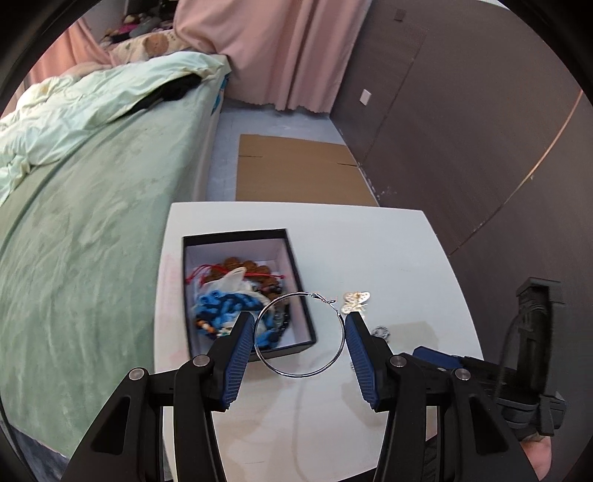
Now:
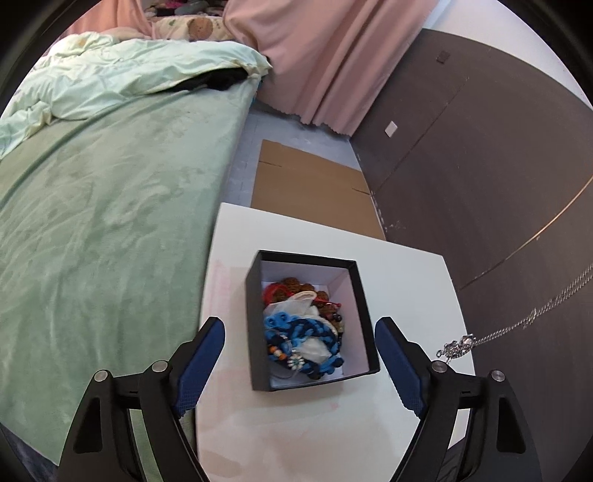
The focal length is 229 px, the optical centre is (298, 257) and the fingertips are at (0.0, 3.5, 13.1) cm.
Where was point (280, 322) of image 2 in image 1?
[212, 299]
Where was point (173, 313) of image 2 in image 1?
[134, 307]
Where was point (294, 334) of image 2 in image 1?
[223, 309]
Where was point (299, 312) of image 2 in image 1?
[231, 288]
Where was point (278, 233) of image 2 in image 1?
[228, 218]
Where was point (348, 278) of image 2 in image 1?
[283, 247]
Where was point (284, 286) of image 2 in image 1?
[221, 266]
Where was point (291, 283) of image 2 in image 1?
[230, 262]
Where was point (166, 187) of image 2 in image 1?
[125, 202]
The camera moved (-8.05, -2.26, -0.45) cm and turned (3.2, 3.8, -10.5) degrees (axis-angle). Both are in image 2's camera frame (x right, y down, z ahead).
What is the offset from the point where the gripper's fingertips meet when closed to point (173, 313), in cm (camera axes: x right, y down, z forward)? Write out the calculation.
In image 1: (134, 307)
Lens distortion: too large to triangulate
Estimated depth ≈ 18.8 cm
Right of the camera ≈ -11.8 cm
Down from the camera ≈ 5.3 cm
Offset = (right, down, depth) - fingertips = (-11.8, 5.3, 18.8) - (0.0, 3.5, 13.1) = (-11.8, 1.8, 5.7) cm
If I closed now, would that point be between the fingertips? no
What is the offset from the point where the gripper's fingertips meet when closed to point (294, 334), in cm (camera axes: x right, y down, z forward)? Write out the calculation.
In image 1: (223, 309)
Lens distortion: small
Without the rotation = (223, 309) rotated by (-3.2, -3.8, 10.5) degrees = (195, 307)
Shift in x = 195 - 294 = -99 px
Pixels from centre = 195 - 298 = -103 px
Depth = (focal length · move right - pixels from centre · move ahead) / shift = (229 · (-8.05) - (-103) · (-0.45)) / (-99) = (-1843.45 - 46.35) / (-99) = -1889.8 / (-99) = 19.1 cm
Right of the camera ≈ -0.3 cm
Down from the camera ≈ 6.7 cm
Offset = (right, down, depth) - fingertips = (-0.3, 6.7, 19.1) - (0.0, 3.5, 13.1) = (-0.3, 3.2, 6.0) cm
If I closed now, would that point be between the fingertips? no
